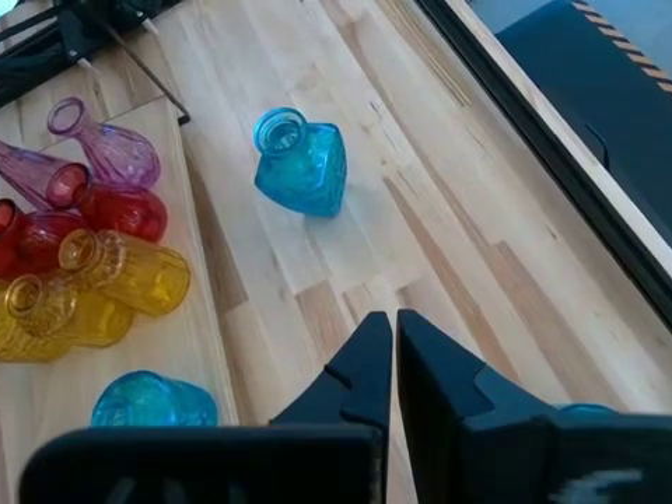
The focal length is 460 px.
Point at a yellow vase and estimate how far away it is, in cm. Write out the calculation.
Pixel: (125, 266)
Opposite edges: (64, 241), (185, 292)
Size in pixels = √((185 − 64)² + (292 − 241)²) = 131 px
Actual size ≈ 11.0 cm
Distance = focal length × actual size ÷ size in pixels = 460 × 11.0 ÷ 131 = 38.6 cm
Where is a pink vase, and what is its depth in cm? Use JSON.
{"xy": [122, 156], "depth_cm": 44.0}
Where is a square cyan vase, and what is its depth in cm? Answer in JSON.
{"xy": [303, 168], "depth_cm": 38.5}
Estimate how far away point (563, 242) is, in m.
0.415
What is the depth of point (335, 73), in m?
0.535
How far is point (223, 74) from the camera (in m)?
0.575
